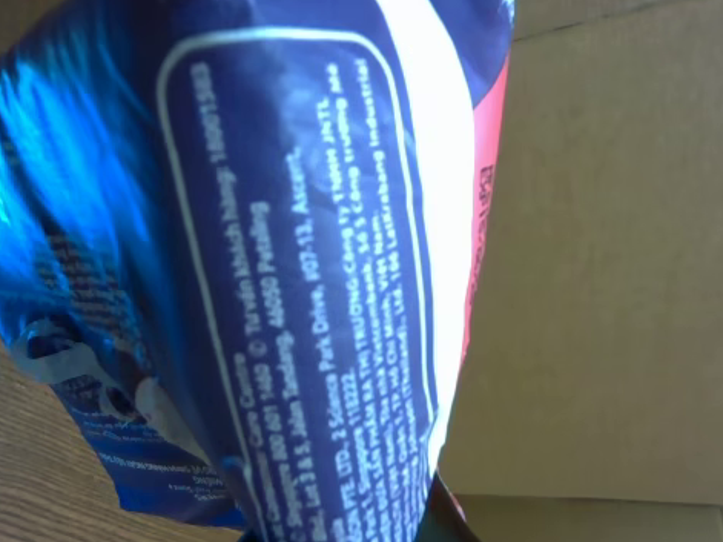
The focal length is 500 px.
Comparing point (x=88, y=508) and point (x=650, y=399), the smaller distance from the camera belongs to point (x=88, y=508).
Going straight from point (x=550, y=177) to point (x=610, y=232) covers 0.055 metres.
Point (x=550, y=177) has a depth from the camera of 0.233 metres.
